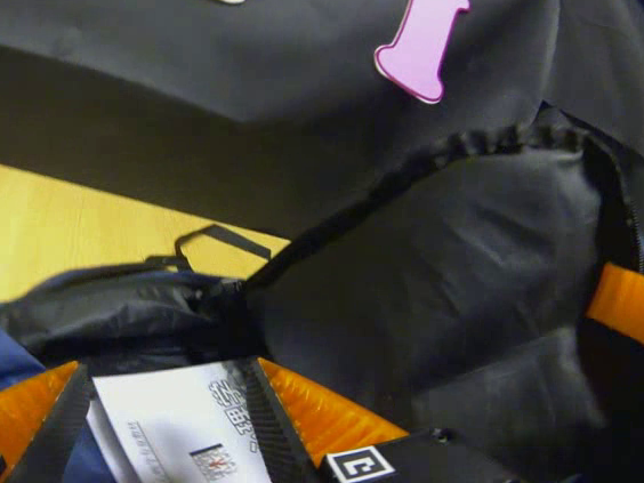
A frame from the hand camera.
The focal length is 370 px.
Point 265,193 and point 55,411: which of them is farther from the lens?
point 265,193
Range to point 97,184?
~420 millimeters
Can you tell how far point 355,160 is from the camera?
~618 millimeters
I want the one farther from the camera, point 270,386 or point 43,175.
point 43,175
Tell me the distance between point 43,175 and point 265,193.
~344 millimeters
